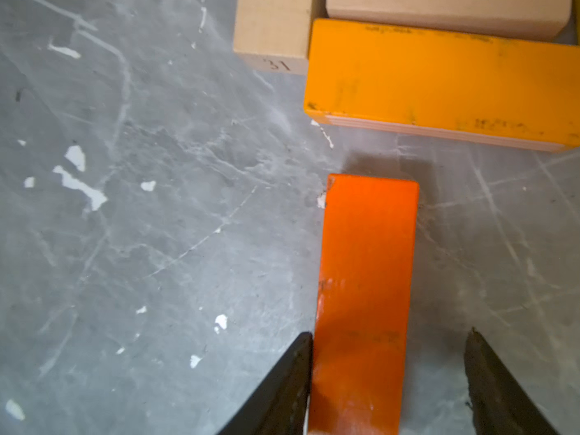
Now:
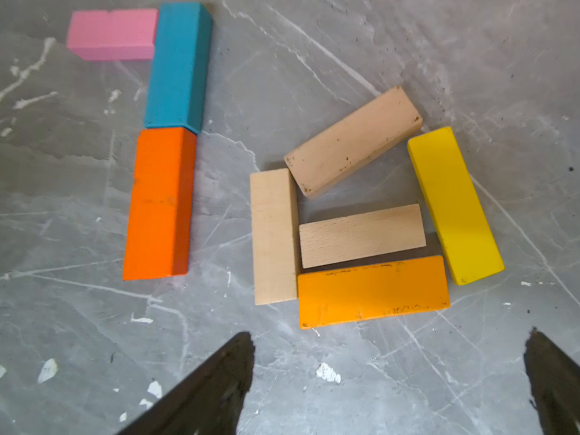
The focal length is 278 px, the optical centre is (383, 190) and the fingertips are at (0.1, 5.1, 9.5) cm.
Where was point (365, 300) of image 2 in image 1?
[427, 92]
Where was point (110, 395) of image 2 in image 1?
[14, 148]
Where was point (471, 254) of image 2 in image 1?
out of view
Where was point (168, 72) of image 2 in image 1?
out of view
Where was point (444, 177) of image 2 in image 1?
out of view
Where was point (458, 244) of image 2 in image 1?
out of view
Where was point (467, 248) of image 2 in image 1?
out of view
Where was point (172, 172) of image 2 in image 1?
out of view
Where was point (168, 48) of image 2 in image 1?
out of view
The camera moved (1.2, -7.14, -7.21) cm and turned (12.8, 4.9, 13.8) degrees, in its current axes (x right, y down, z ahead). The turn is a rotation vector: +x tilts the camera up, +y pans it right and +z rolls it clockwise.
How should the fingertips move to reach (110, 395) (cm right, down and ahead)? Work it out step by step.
Match in image 1: (14, 148)
Lens distortion: small
Without the rotation = (14, 148) rotated by (-12.8, -4.9, -13.8) degrees = (-65, 316)
Disparity in x = -65 - 110 = -175 px
Pixels from centre = -65 - 383 = -448 px
Depth = (focal length * move right - pixels from centre * move ahead) / disparity = (278 * 1.2 - (-448) * (-7.21)) / (-175) = (333.6 - 3230.08) / (-175) = -2896.48 / (-175) = 16.6 cm
Right of the camera ~ -16.4 cm
Down from the camera ~ 11.4 cm
Offset = (right, down, depth) - fingertips = (-16.4, 11.4, 16.6) - (0.1, 5.1, 9.5) = (-16.5, 6.3, 7.1) cm
Is that point where the fingertips would close? no
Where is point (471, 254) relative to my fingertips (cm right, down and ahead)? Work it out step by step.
Match in image 1: out of view, so can't triangulate
Estimated depth ~ 17.1 cm
Right of the camera ~ 5.4 cm
Down from the camera ~ 3.7 cm
Offset = (right, down, depth) - fingertips = (5.4, 3.7, 17.1) - (0.1, 5.1, 9.5) = (5.3, -1.4, 7.6) cm
Is that point where the fingertips would close? no
